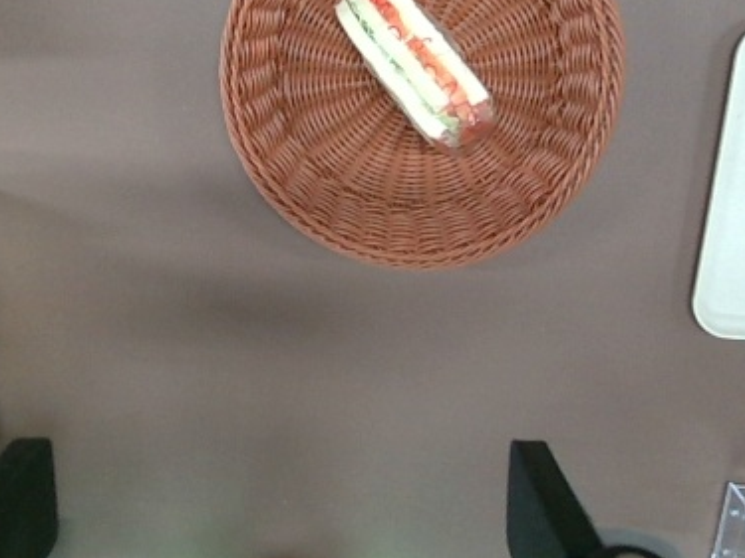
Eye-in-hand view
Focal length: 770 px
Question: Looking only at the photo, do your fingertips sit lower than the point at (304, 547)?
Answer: No.

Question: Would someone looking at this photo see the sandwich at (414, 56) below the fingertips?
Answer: No.

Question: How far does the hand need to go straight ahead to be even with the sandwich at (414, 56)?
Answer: Approximately 37.5 centimeters.

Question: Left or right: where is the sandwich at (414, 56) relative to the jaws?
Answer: Pretty sure it's right.

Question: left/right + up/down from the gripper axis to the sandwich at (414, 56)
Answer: Shift 6.1 centimeters right and 9.1 centimeters up.

